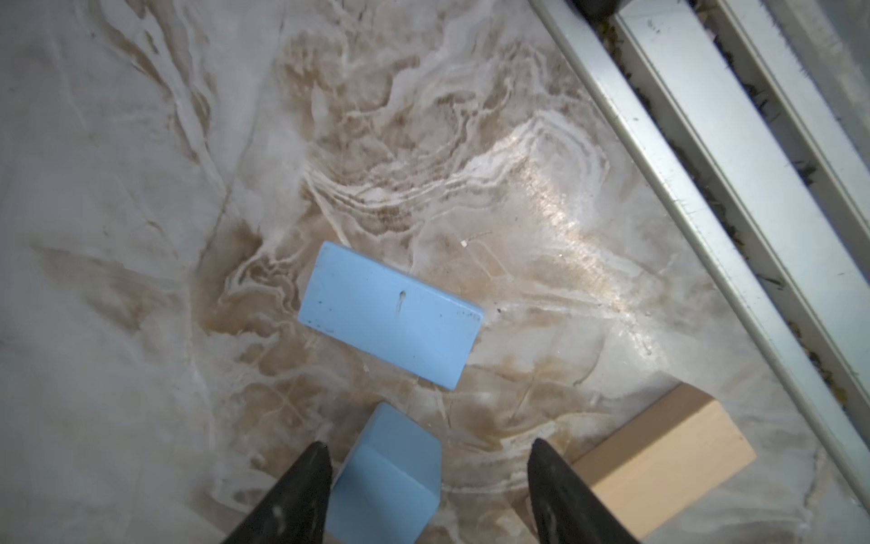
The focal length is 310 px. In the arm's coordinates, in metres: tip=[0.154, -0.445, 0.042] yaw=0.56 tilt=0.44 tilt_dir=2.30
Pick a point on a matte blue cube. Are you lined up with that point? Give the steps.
Matte blue cube: at (386, 474)
Going straight down, the gripper lands at: (435, 413)
Error right in the image ≈ -0.012 m
Error up in the image ≈ -0.004 m
Image right, in the arm's axes = (cos(yaw), sin(yaw)) = (cos(0.56), sin(0.56)) = (0.847, 0.531)
Image up, in the arm's axes = (-sin(yaw), cos(yaw)) = (-0.531, 0.847)
Move = error right * image right + error up * image up = -0.012 * (0.847, 0.531) + (-0.004) * (-0.531, 0.847) = (-0.008, -0.010) m
Goal = tip + move = (0.154, -0.445) + (-0.008, -0.010) = (0.146, -0.455) m
Length of the move = sqrt((-0.008)^2 + (-0.010)^2) = 0.013 m
Lined up (within 0.02 m)? 0.013 < 0.02, so yes
